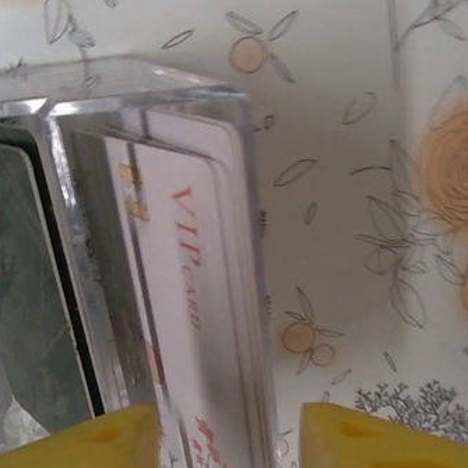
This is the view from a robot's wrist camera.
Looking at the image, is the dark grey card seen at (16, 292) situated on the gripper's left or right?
Left for the dark grey card seen at (16, 292).
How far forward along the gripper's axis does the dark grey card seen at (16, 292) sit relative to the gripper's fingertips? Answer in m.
0.034 m ahead.
